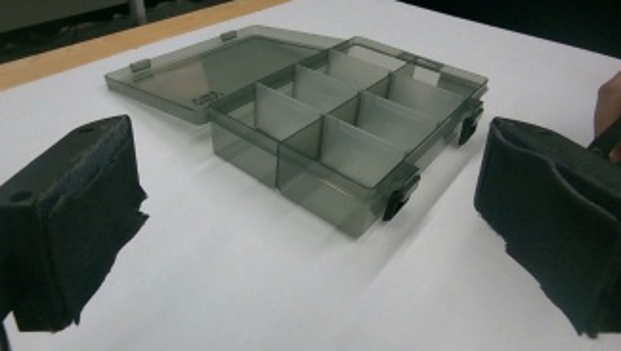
Is the point at (x=283, y=8) set back farther from the camera than the point at (x=350, y=109)? (yes/no) yes
Going by depth from the camera, is the point at (x=331, y=252) the nearer one relative to the point at (x=618, y=220)? (yes/no) no
When you look at this picture and think about how far things are from the camera, which would you say is nearer, the point at (x=16, y=269) or the point at (x=367, y=182)? the point at (x=16, y=269)
Give me the direct distance from the point at (x=176, y=157) to the point at (x=367, y=182). Measure in centimeters. No need to be exact. 14 cm
Say the depth of the point at (x=176, y=157). Measure in centimeters. No need to be exact. 30 cm
